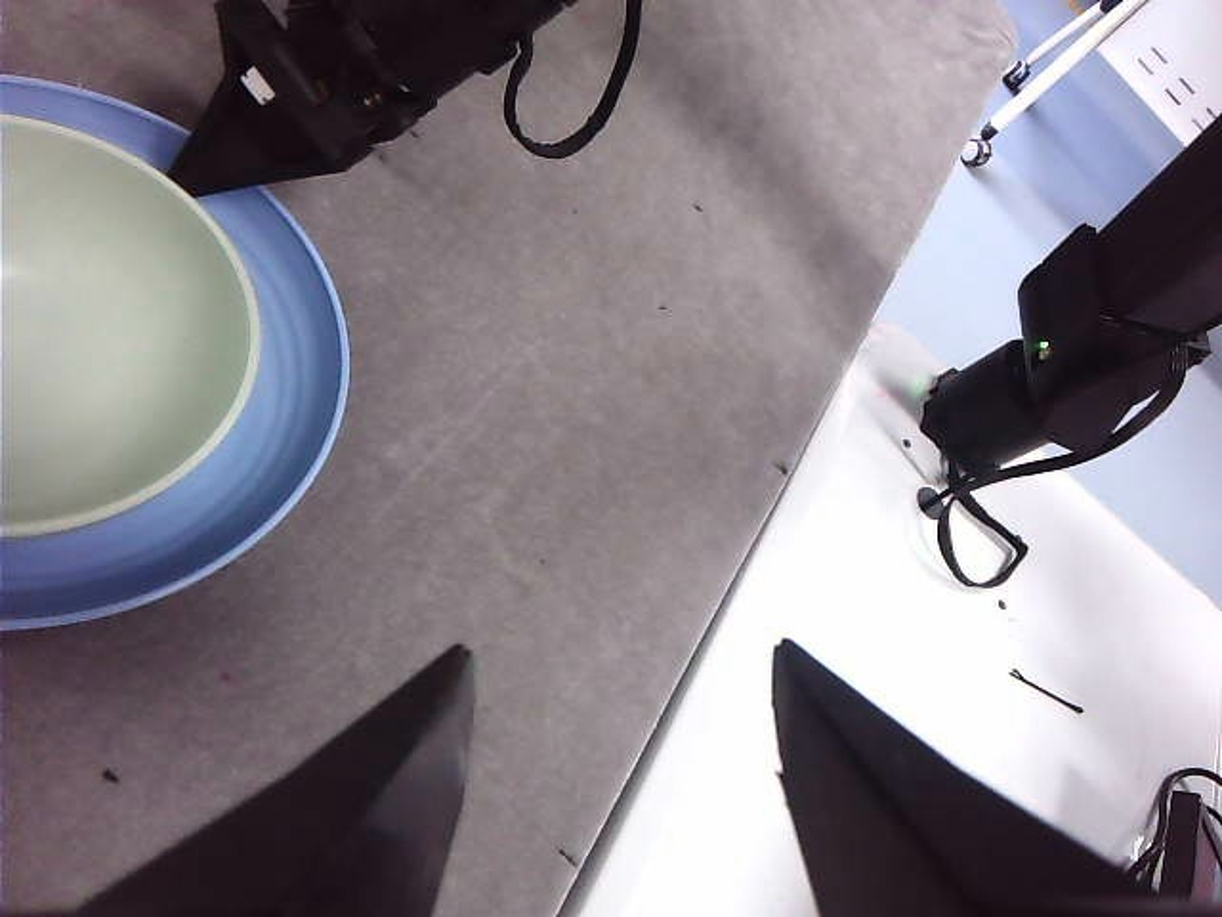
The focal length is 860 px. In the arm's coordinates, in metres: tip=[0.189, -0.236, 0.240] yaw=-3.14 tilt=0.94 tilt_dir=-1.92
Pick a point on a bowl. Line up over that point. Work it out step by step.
Bowl: pixel (105, 325)
Where the gripper would land: (360, 828)
Error right in the picture ≈ -0.119 m
Error up in the picture ≈ 0.168 m
Picture right, in the arm's axes = (cos(yaw), sin(yaw)) = (cos(-3.14), sin(-3.14)) = (-1.000, -0.002)
Picture up, in the arm's axes = (-sin(yaw), cos(yaw)) = (0.002, -1.000)
Move = error right × picture right + error up × picture up = -0.119 × (-1.000, -0.002) + 0.168 × (0.002, -1.000) = (0.119, -0.168) m
Target = tip + move = (0.189, -0.236) + (0.119, -0.168) = (0.308, -0.404) m
Distance to move = √(0.119² + (-0.168)²) = 0.206 m
Lined up to begin with (within 0.02 m)? 0.206 ≥ 0.02, so no
